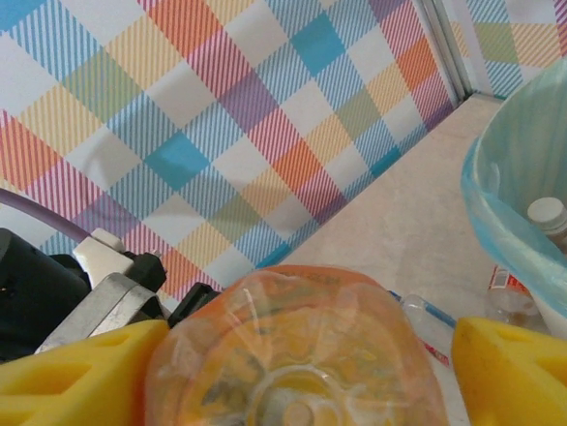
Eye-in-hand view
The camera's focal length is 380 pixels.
<question>What's the fingertip-to-target distance if the target is the bin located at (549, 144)?
[A] 174 millimetres
[B] 39 millimetres
[C] 83 millimetres
[D] 366 millimetres</question>
<answer>D</answer>
